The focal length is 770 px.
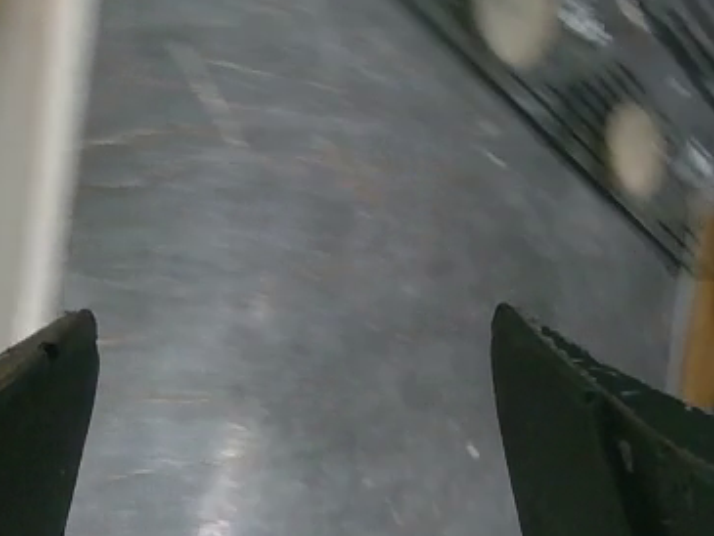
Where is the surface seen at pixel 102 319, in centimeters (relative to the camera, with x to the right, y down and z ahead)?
(-12.1, 2.5, 35.8)

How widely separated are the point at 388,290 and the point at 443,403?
3.78 inches

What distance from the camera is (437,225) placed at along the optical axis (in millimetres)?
507

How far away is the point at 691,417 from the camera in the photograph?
0.093 meters

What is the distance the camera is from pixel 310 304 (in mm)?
442

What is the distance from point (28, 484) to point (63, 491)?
0.062ft

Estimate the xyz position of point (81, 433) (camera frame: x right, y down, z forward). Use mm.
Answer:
(-48, 29, 133)

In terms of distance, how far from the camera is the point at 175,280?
15.06 inches

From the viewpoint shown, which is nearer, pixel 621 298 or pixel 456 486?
pixel 456 486

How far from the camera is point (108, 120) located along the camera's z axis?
1.150 feet

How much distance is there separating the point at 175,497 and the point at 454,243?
0.243 m

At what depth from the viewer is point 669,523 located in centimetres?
8.0

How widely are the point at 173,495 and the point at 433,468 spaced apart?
0.196 metres

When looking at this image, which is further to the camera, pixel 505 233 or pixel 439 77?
pixel 505 233

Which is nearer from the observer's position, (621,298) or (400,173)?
(400,173)

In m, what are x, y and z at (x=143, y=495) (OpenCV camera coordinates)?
(-0.107, 0.113, 0.382)

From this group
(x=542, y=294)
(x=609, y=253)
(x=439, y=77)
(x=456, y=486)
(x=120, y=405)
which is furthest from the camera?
(x=609, y=253)

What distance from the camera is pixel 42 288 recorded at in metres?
0.259

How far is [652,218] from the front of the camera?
0.688m

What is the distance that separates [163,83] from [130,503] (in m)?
0.208

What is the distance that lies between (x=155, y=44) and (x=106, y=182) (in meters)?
0.073

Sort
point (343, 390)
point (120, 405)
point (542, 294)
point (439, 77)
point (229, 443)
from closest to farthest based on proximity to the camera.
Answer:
point (120, 405) < point (229, 443) < point (343, 390) < point (439, 77) < point (542, 294)

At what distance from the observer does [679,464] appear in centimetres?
7.8
